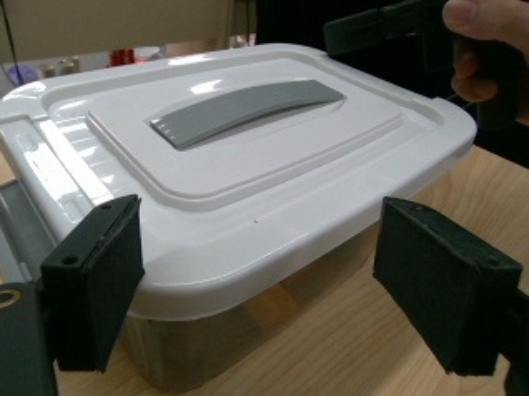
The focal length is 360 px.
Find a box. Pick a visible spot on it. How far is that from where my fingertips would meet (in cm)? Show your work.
Where the fingertips would meet: pixel (258, 223), depth ~ 11.4 cm
Box: pixel (260, 142), depth ~ 18.1 cm
Ahead = object depth - fingertip depth = 18.1 - 11.4 = 6.7 cm
Right of the fingertips ~ 0.7 cm
Down from the fingertips ~ -3.6 cm
Distance = sqrt(ahead**2 + right**2 + down**2) = sqrt(6.7**2 + 0.7**2 + (-3.6)**2) = 7.6 cm
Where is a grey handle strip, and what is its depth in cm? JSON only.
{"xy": [207, 118], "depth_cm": 18.5}
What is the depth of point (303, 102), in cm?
21.1
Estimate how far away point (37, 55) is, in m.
1.384
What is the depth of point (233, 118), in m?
0.185
